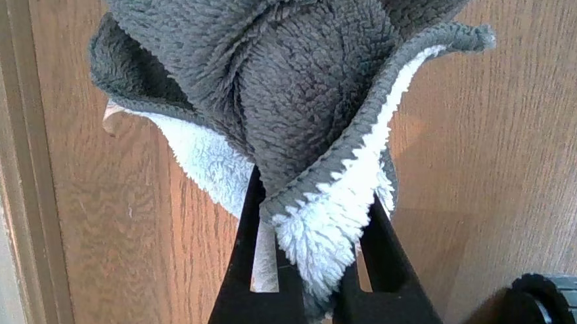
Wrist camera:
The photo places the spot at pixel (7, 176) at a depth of 40.9 centimeters.
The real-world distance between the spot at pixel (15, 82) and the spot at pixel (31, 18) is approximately 6.7 centimeters.
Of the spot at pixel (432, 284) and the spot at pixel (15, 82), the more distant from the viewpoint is the spot at pixel (432, 284).
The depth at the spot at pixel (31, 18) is 41.8 centimeters.
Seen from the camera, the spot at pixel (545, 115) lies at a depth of 47.8 centimeters.
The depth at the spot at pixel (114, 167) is 48.2 centimeters.
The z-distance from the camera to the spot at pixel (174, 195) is 49.8 centimeters.
